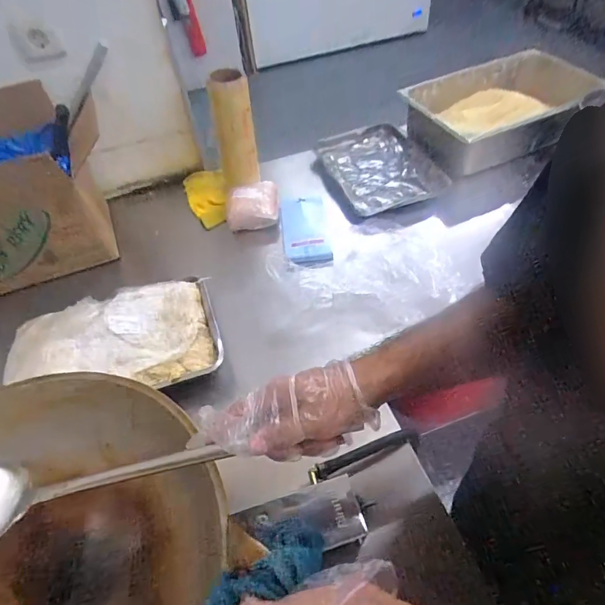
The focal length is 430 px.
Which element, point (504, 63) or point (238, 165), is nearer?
point (238, 165)

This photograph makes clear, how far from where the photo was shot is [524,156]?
1.083m

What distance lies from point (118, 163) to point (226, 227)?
0.327m

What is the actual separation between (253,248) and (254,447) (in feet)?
2.377

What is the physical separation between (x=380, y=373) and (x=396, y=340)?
5.1 centimetres

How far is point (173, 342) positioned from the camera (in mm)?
809

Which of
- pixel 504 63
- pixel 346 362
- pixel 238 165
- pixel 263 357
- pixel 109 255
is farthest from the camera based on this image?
pixel 504 63

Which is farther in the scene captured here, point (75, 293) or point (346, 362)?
point (75, 293)

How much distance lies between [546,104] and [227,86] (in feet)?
3.151

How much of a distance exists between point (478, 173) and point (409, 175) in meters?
0.183

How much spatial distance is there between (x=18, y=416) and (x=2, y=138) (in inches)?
26.94

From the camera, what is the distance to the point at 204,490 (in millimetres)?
575

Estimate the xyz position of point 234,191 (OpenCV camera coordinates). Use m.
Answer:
(-0.169, -0.274, 1.054)

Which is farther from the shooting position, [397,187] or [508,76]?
[508,76]

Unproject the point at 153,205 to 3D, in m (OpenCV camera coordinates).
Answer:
(-0.399, -0.260, 1.140)

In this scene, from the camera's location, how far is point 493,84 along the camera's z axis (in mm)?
1272

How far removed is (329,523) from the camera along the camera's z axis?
1.931ft

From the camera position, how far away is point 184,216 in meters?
1.123

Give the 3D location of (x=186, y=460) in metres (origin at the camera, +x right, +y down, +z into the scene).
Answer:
(-0.113, 0.155, 0.418)

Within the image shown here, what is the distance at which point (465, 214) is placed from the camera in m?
1.082

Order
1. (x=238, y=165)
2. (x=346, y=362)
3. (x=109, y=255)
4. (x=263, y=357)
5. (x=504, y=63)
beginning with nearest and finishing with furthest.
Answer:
(x=346, y=362)
(x=263, y=357)
(x=109, y=255)
(x=238, y=165)
(x=504, y=63)

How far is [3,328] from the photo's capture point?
99.9 cm

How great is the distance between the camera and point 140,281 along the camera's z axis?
106.8 cm
